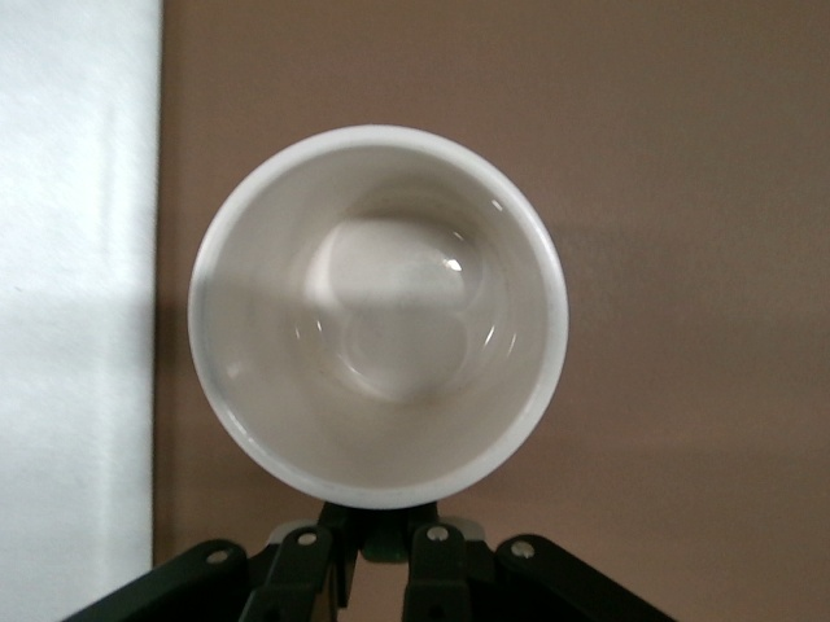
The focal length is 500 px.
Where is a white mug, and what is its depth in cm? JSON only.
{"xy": [379, 310], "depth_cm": 19.4}
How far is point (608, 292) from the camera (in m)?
0.219
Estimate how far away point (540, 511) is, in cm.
22.3
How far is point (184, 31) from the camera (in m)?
0.217
